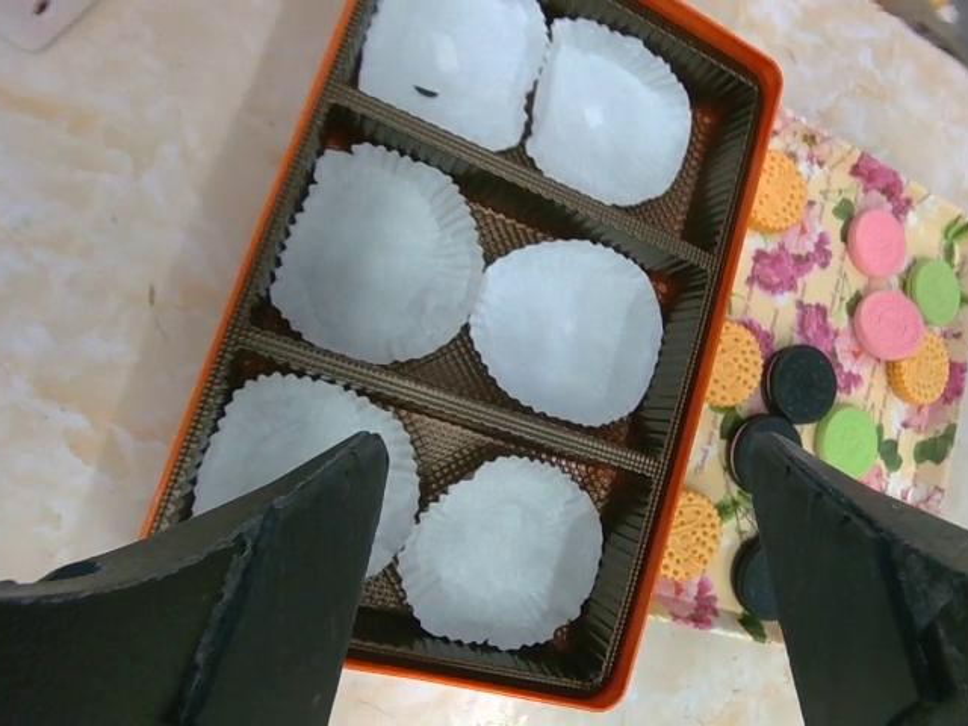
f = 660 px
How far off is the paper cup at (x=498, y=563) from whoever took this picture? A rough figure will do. 315 mm.
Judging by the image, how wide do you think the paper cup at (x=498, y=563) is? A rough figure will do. 94 mm.
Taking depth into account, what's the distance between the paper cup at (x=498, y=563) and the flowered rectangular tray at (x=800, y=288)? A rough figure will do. 239 mm.
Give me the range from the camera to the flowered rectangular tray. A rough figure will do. 394 mm.
